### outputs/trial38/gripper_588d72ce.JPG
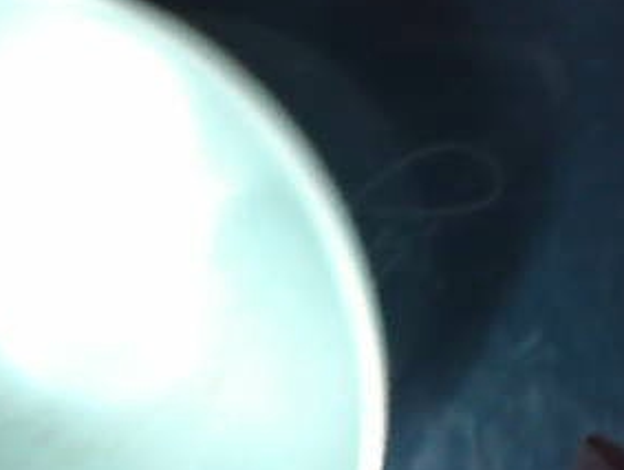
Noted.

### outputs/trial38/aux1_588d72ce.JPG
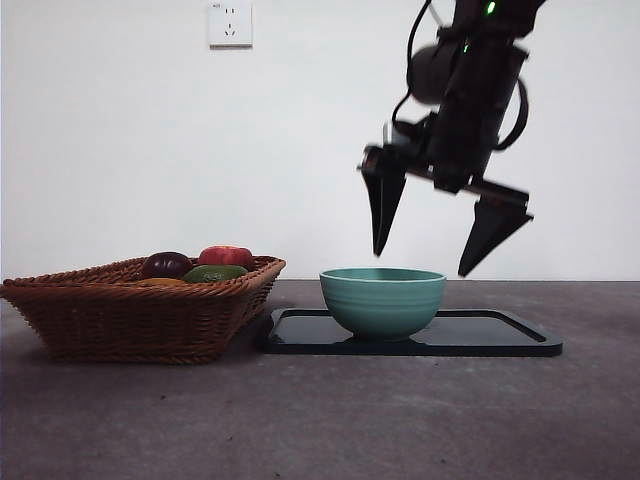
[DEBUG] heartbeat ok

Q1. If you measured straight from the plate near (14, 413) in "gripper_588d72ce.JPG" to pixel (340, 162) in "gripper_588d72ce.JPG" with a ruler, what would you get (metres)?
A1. That's roughly 0.084m.

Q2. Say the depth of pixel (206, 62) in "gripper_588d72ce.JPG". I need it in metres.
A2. 0.132m, roughly.

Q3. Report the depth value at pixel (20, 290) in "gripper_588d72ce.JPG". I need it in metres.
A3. About 0.196m.

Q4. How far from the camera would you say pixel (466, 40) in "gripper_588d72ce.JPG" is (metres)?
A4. That's 0.180m.

